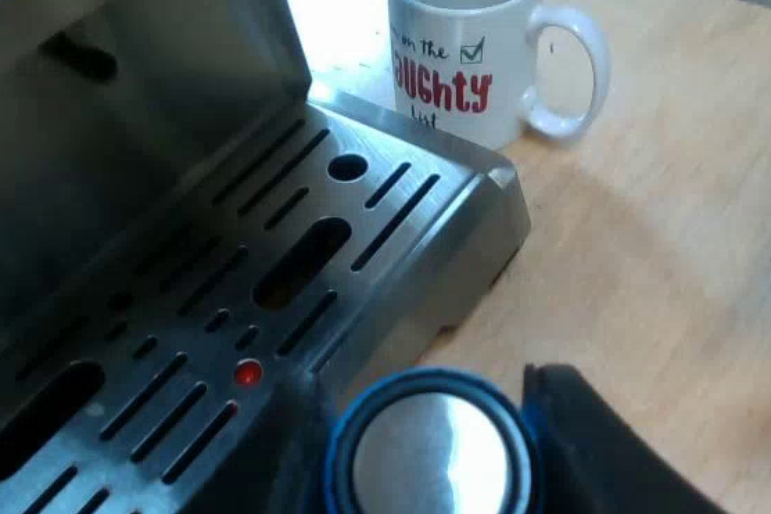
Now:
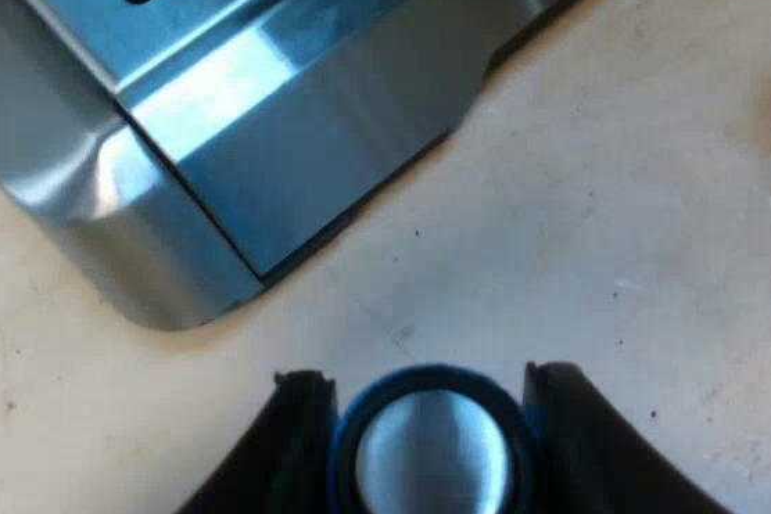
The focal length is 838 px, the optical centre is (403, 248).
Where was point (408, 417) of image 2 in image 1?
moved
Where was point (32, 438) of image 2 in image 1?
out of view
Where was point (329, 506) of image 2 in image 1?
on the gripper
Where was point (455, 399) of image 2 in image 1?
moved
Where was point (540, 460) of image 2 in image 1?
on the gripper
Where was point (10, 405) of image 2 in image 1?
out of view
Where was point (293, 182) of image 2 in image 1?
out of view
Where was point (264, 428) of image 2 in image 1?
on the gripper
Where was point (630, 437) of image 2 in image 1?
on the gripper
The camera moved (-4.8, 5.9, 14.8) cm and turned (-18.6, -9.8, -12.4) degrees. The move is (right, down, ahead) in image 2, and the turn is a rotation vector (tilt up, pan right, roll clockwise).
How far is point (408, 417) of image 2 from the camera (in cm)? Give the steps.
In image 1: it moved, so can't triangulate
Depth: about 10.0 cm
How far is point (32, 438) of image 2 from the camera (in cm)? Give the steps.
In image 1: out of view, so can't triangulate
Depth: about 17.3 cm
